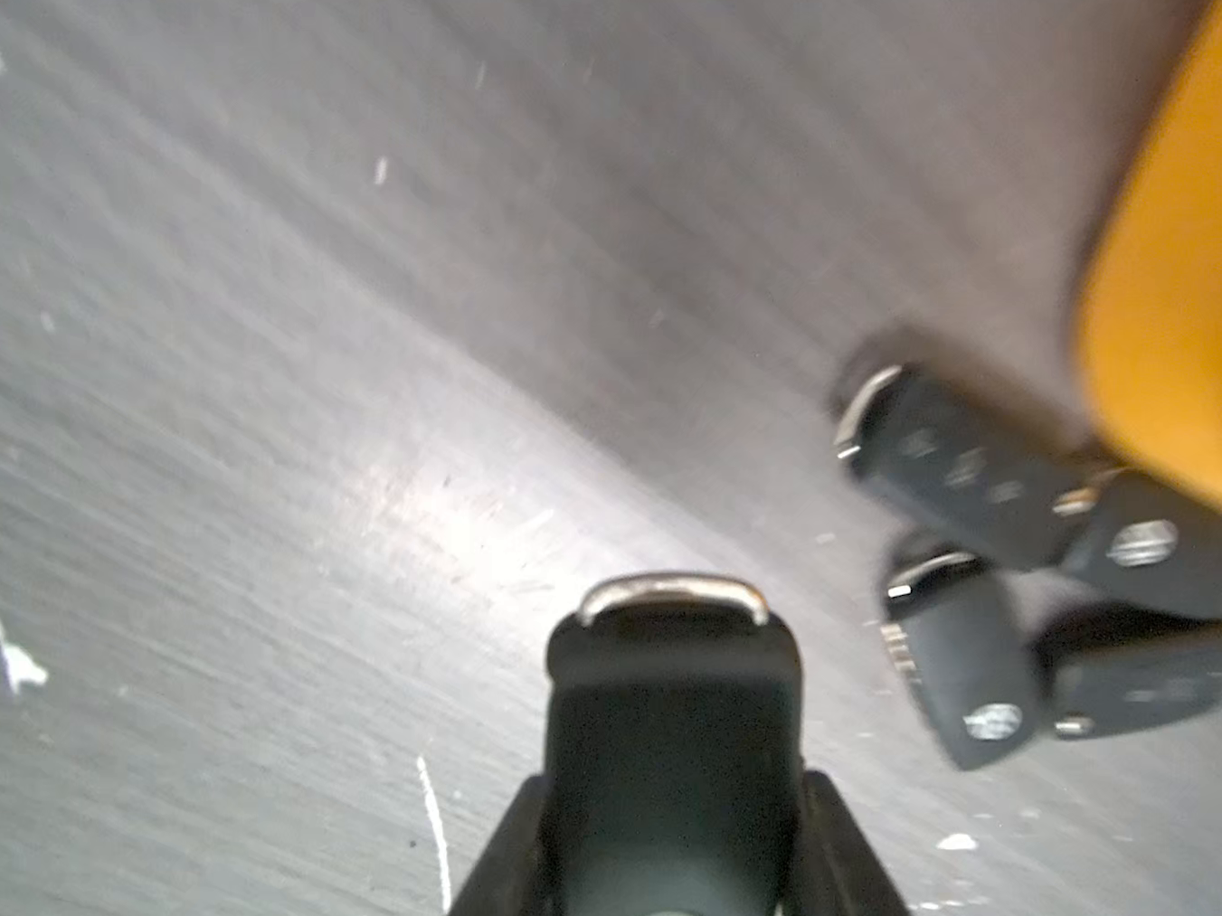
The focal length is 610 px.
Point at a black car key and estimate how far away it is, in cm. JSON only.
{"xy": [952, 639], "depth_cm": 16.2}
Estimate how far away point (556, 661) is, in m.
0.077
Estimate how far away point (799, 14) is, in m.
0.125
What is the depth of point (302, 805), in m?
0.168
